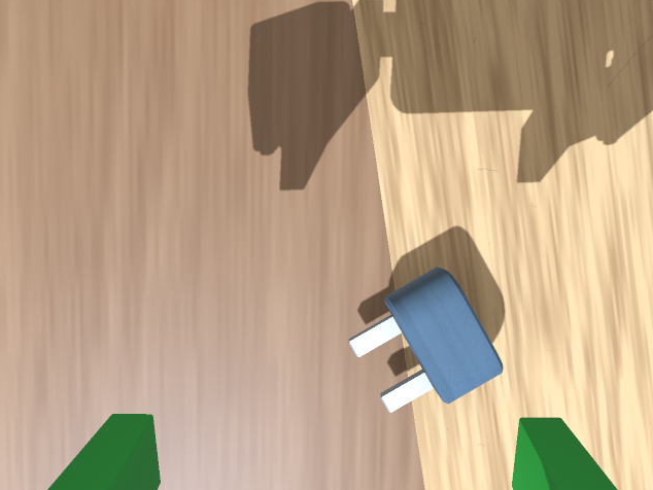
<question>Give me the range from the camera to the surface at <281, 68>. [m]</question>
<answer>0.192m or so.</answer>
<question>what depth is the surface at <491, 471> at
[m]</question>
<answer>Looks like 0.201m.</answer>
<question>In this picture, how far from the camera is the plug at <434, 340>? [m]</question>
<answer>0.171m.</answer>
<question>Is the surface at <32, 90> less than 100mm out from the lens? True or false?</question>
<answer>false</answer>
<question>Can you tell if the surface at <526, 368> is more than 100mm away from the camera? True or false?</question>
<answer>true</answer>
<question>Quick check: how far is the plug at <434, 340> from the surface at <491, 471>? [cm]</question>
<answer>roughly 6.8cm</answer>
